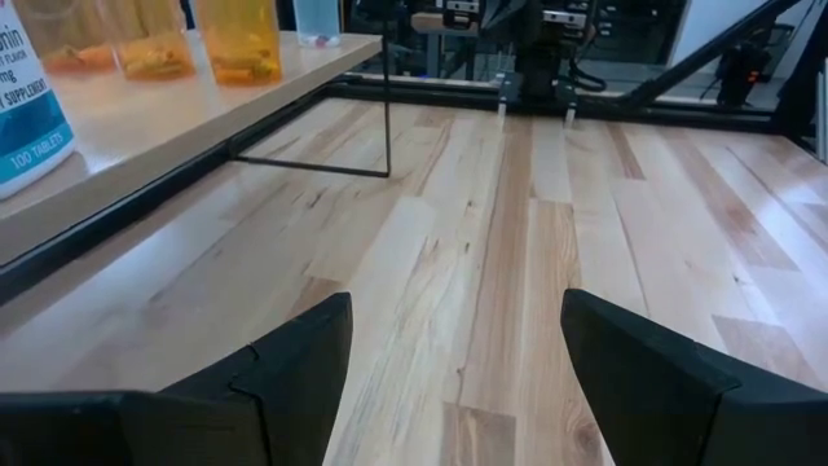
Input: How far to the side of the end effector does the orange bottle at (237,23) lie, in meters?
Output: left by 0.117 m
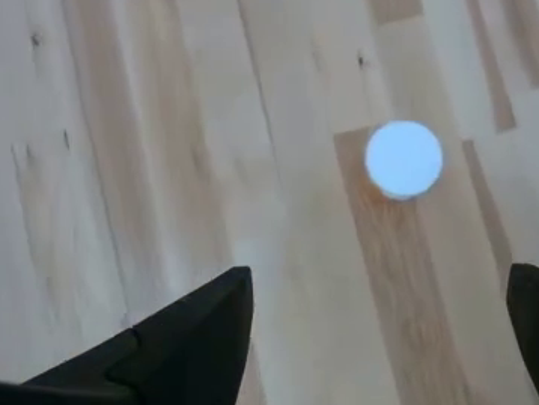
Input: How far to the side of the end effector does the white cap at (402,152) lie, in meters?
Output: right by 0.028 m
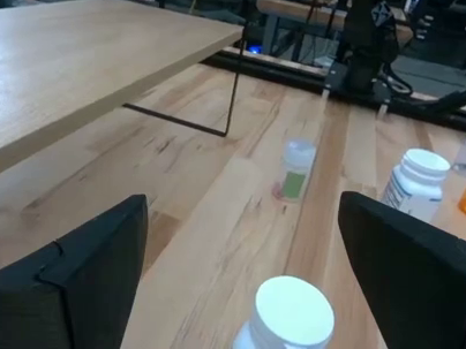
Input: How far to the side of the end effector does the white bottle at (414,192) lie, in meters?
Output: right by 0.179 m
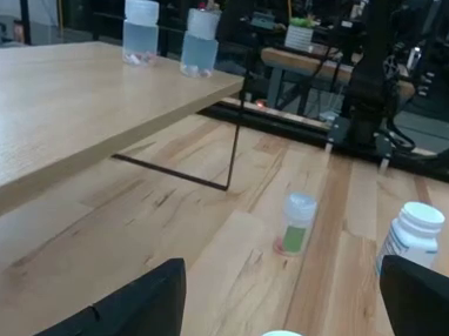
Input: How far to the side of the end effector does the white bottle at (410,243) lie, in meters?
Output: right by 0.142 m
